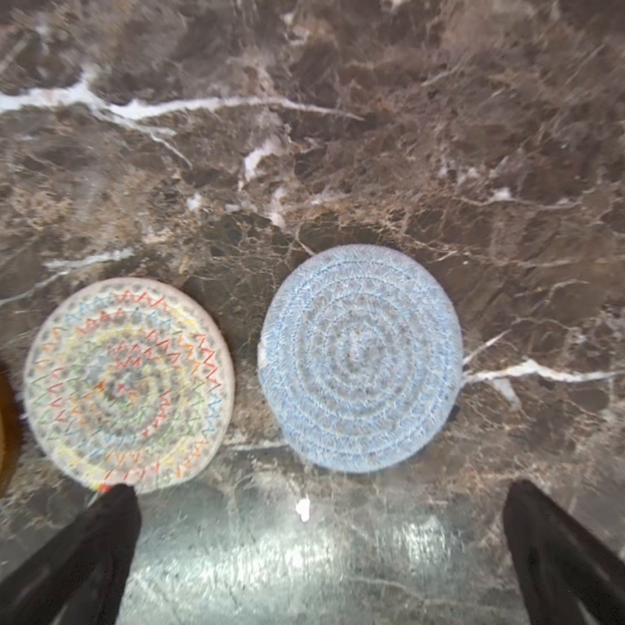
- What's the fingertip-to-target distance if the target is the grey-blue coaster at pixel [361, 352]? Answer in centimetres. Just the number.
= 10.2
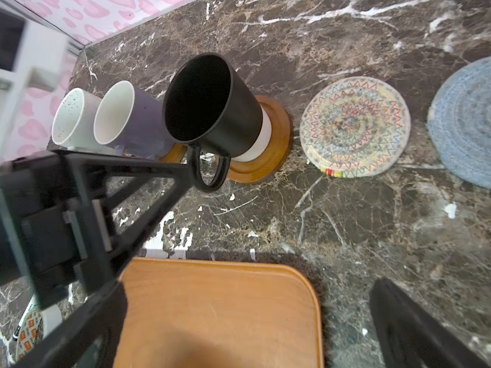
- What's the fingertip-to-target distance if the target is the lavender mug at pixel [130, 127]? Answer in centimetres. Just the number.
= 28.5
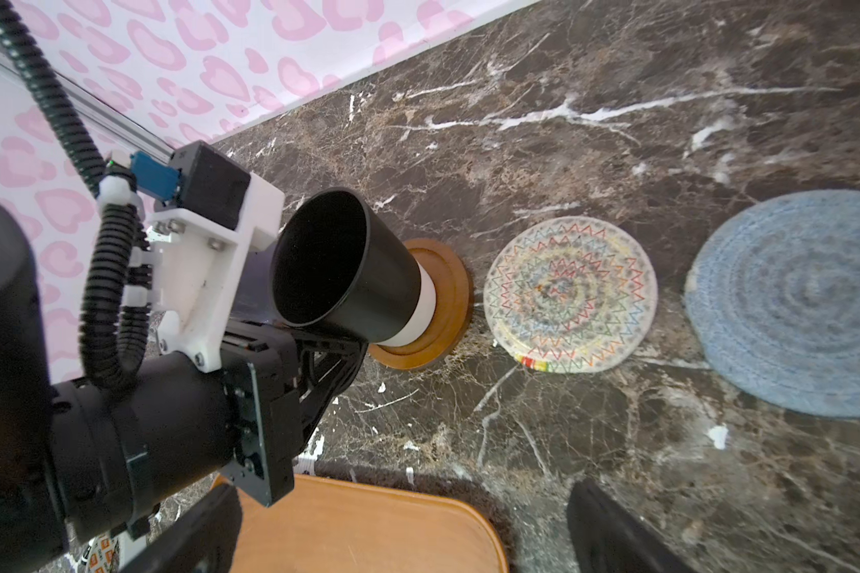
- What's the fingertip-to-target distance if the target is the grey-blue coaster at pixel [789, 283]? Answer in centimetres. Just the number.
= 22.7
